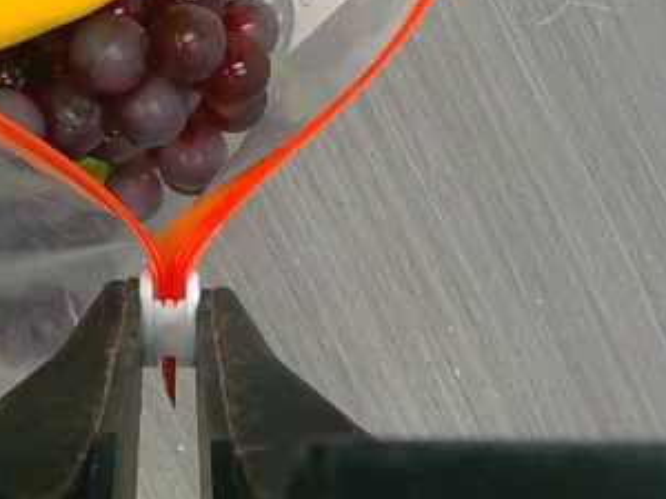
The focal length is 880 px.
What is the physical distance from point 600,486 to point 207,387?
0.074 metres

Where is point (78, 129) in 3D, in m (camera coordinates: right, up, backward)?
(-0.064, 0.030, -0.213)

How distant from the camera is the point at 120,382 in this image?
10.0 cm

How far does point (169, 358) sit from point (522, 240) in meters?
0.372

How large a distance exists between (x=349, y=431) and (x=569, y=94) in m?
0.453

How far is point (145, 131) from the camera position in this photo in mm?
219

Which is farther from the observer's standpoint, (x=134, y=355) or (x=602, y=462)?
(x=134, y=355)

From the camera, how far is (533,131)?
0.498 metres

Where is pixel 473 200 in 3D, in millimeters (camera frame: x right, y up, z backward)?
(72, 26, -476)

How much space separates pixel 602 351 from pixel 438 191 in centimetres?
13.1

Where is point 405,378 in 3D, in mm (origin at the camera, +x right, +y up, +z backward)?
(34, -63, -449)

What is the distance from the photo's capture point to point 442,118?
1.544 ft

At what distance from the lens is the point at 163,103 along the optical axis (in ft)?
0.712

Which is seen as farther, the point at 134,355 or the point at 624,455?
the point at 134,355

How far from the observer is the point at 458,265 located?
18.42 inches

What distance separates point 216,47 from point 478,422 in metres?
0.304

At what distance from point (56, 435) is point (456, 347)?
15.53 inches

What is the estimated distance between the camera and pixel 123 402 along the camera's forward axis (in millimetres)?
99

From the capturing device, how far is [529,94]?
1.636 ft

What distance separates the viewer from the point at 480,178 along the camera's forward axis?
479 mm

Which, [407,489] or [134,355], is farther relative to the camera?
[134,355]
